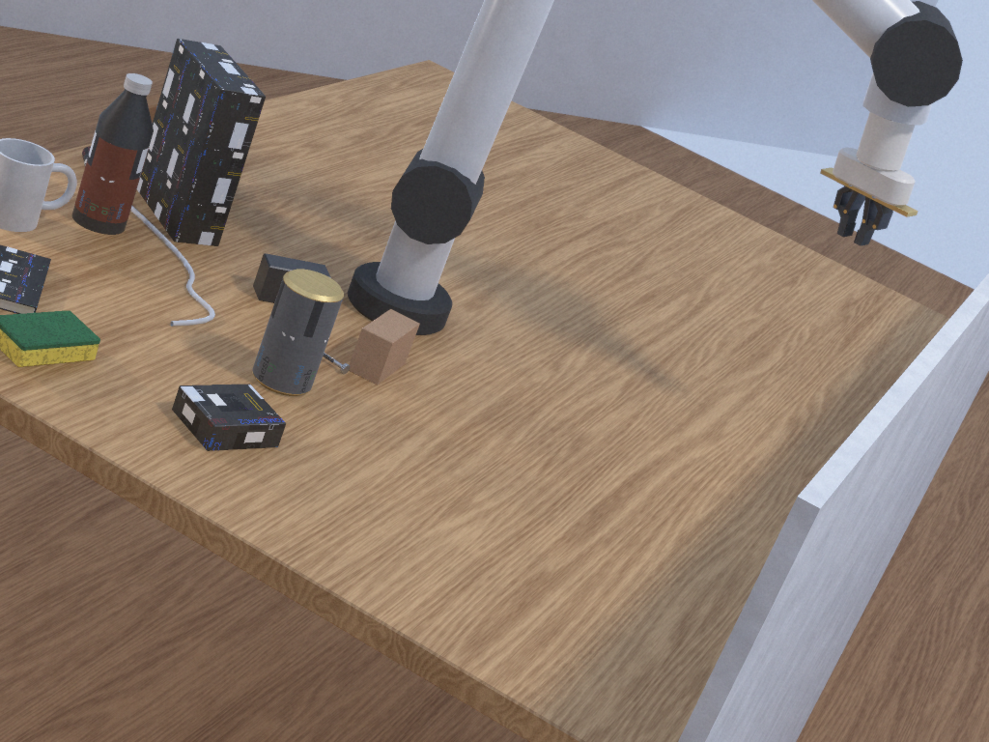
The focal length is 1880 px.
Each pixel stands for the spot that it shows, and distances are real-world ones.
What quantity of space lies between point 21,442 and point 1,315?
153.6 centimetres

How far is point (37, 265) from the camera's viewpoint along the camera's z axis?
2032 millimetres

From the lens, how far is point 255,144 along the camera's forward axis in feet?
8.606

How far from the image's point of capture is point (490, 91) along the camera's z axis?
84.02 inches

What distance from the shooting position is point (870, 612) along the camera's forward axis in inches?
154.74

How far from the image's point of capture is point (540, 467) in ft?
6.743

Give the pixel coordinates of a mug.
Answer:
[28,184]

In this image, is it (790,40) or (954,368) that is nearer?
(954,368)

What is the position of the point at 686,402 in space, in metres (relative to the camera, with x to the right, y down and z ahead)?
(0.239, 0.039, 2.352)

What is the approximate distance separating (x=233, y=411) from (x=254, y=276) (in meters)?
0.402

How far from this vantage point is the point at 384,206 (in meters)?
2.587

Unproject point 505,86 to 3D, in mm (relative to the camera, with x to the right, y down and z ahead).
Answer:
(13, -323, 2138)

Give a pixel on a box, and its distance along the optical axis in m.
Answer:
[383,346], 2.075 m

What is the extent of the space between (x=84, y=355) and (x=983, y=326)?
107.3 centimetres

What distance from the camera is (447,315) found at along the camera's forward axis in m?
2.270

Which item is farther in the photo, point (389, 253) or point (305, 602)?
point (389, 253)

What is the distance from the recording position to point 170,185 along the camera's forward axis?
2.257m

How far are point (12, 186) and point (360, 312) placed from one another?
428 mm

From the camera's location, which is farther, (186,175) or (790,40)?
(790,40)
